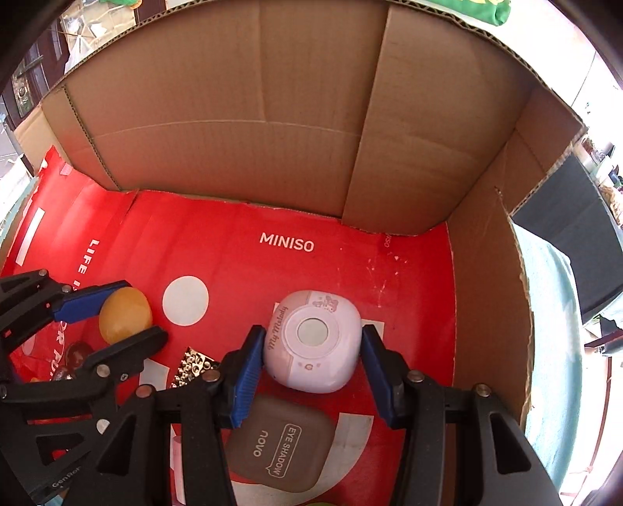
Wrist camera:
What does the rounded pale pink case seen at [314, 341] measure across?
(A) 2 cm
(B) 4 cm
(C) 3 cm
B
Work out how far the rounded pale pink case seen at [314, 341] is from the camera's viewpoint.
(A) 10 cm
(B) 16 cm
A
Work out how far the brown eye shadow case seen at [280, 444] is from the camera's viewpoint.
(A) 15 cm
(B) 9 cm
B
